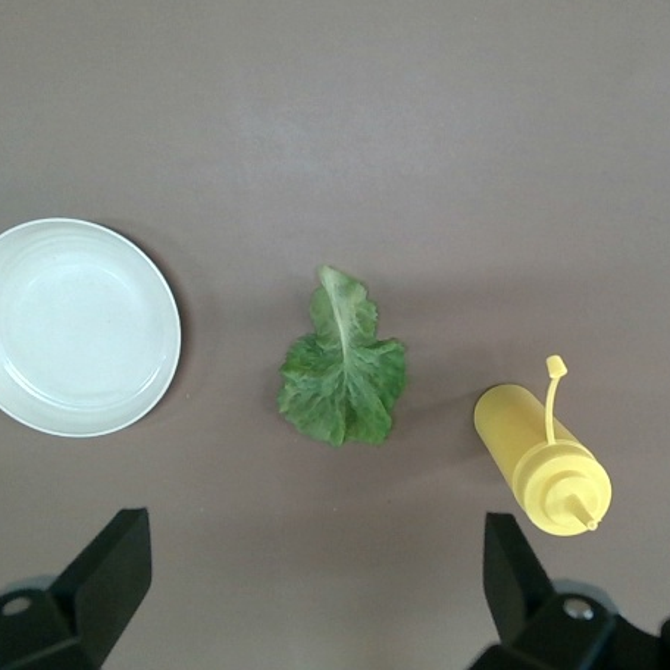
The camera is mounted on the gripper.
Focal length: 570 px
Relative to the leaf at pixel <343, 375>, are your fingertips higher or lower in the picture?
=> Lower.
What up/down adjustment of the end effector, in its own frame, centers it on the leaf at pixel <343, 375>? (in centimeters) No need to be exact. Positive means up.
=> -3
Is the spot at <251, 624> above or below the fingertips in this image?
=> Below.
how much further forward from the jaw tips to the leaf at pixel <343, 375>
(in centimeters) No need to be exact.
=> 36
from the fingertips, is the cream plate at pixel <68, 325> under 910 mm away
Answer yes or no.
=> Yes.
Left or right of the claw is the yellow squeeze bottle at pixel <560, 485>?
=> right
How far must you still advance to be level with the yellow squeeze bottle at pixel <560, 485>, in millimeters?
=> 207
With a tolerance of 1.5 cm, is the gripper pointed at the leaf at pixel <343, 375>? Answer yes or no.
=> No.
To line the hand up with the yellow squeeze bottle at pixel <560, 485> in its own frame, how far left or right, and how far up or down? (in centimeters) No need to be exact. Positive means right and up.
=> 15, -8
